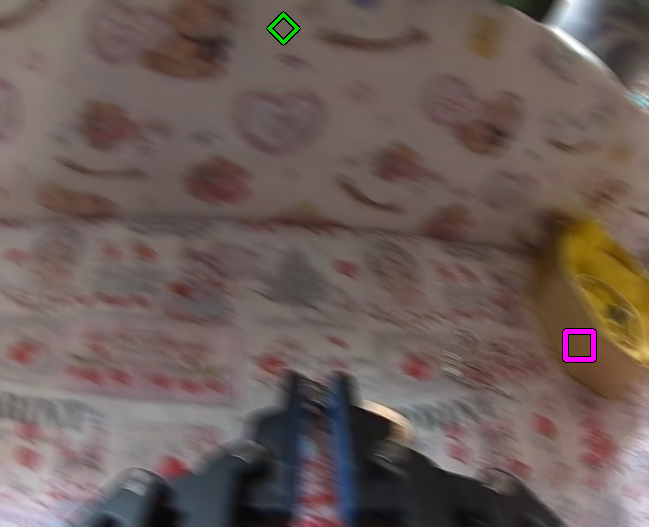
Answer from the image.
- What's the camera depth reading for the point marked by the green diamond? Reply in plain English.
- Looking through the camera, the point marked by the green diamond is about 101 mm away.
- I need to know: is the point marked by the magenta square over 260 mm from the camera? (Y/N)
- N
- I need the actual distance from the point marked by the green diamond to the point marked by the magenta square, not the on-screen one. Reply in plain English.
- The vector from the point marked by the green diamond to the point marked by the magenta square has a length of 212 mm.
